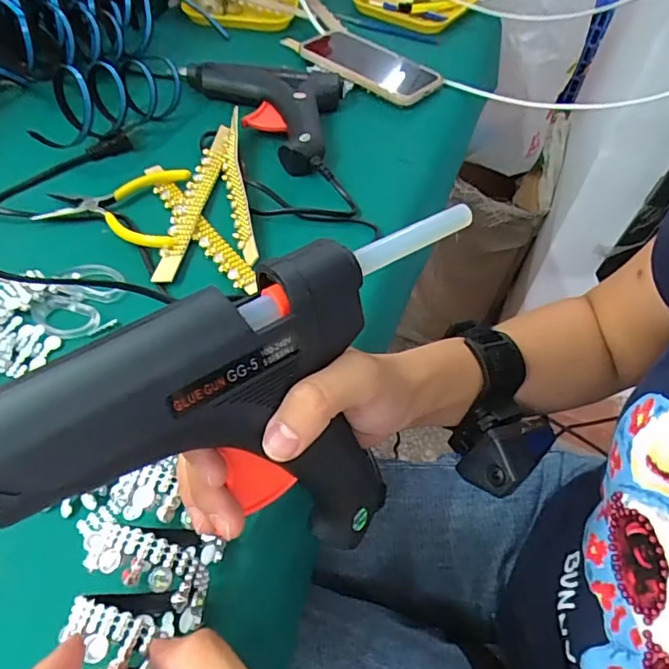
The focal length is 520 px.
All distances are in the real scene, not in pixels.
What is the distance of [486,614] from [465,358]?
27.8 cm

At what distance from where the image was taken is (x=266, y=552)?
0.908 feet

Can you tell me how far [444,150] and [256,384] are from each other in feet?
1.593

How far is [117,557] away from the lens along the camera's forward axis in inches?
8.63

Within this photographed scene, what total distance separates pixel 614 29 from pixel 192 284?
2.717 ft

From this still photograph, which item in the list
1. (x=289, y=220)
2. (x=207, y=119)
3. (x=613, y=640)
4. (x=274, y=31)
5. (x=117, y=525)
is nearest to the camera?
(x=117, y=525)

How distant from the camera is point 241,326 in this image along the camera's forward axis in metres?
0.181

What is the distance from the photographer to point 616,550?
25.8 cm

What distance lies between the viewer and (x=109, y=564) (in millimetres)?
218

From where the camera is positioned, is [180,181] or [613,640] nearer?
[613,640]

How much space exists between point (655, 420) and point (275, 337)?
0.182 m

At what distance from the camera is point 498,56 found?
66.3 cm

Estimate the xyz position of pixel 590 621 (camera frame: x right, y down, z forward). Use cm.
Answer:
(14.3, 16.0, 29.0)

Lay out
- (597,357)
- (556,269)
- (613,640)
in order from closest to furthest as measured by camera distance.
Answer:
(613,640) < (597,357) < (556,269)

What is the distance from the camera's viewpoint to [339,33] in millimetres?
545

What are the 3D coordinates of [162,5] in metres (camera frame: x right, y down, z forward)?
(-0.192, -0.368, 0.581)

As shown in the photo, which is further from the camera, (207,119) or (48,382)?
(207,119)

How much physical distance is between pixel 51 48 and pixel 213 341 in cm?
50.0

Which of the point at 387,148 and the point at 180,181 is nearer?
the point at 180,181

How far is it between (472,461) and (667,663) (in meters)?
0.114

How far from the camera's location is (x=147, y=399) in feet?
0.554

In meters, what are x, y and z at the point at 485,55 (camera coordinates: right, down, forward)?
(0.189, -0.348, 0.649)

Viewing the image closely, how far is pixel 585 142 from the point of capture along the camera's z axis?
792 millimetres
